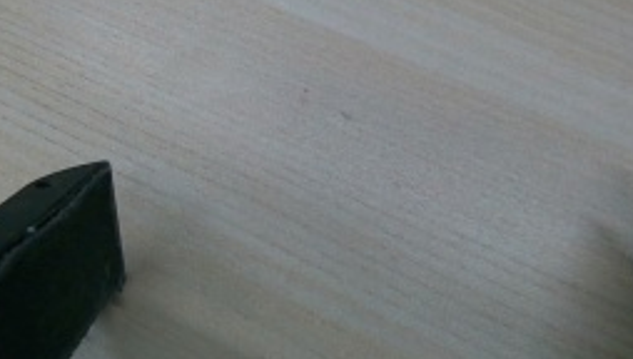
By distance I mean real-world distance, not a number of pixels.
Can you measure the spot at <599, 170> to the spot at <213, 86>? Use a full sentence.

The distance separating the spot at <599, 170> and the spot at <213, 86> is roughly 3 inches.

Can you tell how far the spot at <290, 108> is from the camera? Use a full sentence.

In camera coordinates, the spot at <290, 108> has a depth of 4 inches.

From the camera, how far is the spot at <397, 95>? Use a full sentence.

The range from the camera to the spot at <397, 95> is 4 inches.

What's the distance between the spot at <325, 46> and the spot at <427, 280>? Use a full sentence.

The vector from the spot at <325, 46> to the spot at <427, 280> has a length of 2 inches.

